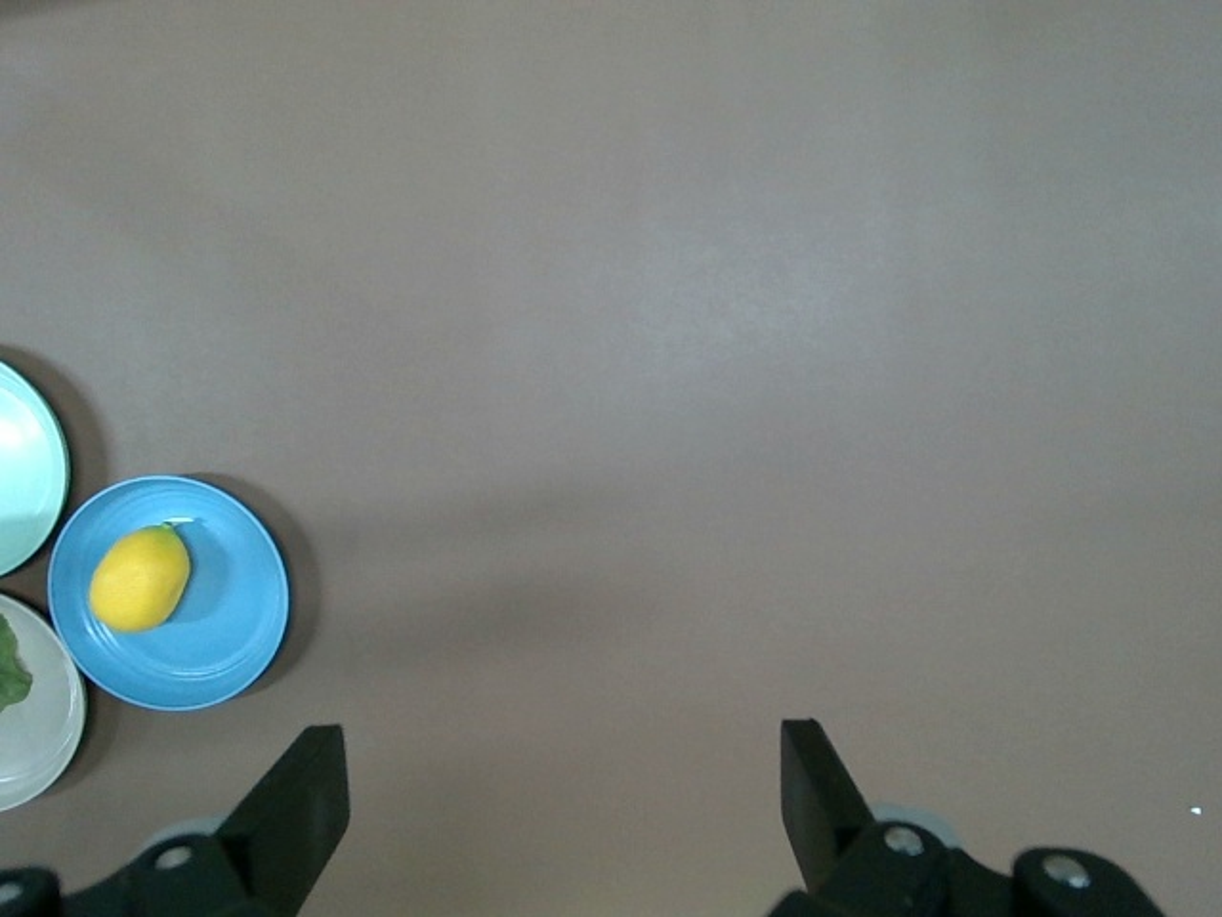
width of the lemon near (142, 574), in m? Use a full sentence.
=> The span of the lemon near (142, 574) from edge to edge is 0.062 metres.
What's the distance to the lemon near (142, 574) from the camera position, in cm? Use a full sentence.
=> Looking through the camera, the lemon near (142, 574) is about 56.9 centimetres away.
